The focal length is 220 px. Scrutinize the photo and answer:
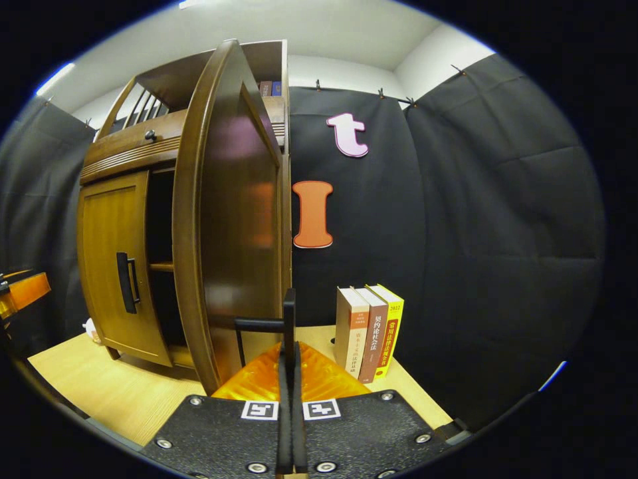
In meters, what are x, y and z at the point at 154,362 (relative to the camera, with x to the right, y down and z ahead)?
(-0.414, 0.371, 0.337)

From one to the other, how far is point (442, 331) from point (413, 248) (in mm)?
497

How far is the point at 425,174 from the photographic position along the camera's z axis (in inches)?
39.05

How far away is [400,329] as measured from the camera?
986mm

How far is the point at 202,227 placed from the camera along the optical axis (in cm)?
10.5

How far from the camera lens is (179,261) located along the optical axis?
0.319 ft

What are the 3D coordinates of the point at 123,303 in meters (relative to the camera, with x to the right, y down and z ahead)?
(-0.464, 0.179, 0.327)

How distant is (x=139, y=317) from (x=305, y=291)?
0.713m

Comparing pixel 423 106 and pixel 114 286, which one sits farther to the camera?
pixel 423 106

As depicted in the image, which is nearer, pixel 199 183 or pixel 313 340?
pixel 199 183

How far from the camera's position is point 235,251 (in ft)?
0.514

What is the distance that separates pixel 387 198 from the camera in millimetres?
995

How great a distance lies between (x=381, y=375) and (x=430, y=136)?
4.025 feet

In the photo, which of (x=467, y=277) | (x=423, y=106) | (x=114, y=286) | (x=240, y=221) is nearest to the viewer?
(x=240, y=221)

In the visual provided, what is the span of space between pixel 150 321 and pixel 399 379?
0.683 metres

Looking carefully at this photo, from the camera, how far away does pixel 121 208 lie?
0.321 meters

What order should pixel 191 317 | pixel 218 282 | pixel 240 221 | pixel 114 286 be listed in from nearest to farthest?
1. pixel 191 317
2. pixel 218 282
3. pixel 240 221
4. pixel 114 286

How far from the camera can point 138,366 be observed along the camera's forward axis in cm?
36.1

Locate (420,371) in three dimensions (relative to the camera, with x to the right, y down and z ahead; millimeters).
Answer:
(587, 787, 841)

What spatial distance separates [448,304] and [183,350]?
105.9cm

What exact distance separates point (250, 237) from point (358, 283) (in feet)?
2.813

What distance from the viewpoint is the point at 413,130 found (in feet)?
3.358

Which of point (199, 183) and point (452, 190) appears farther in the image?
point (452, 190)
